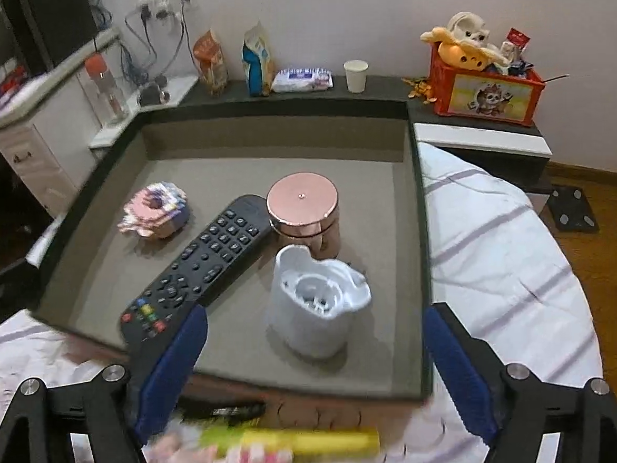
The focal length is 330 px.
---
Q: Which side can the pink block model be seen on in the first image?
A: Left
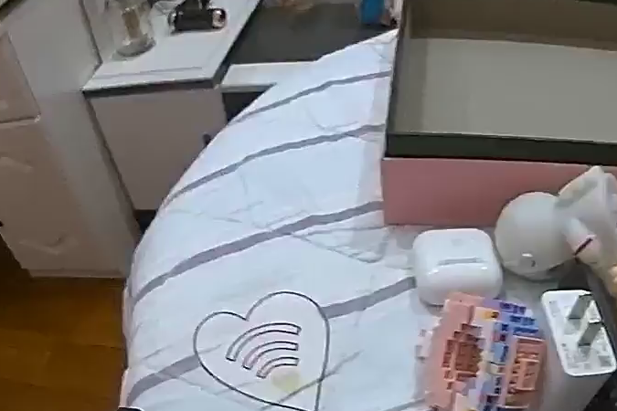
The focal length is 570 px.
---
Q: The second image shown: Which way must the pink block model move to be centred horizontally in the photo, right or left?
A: Left
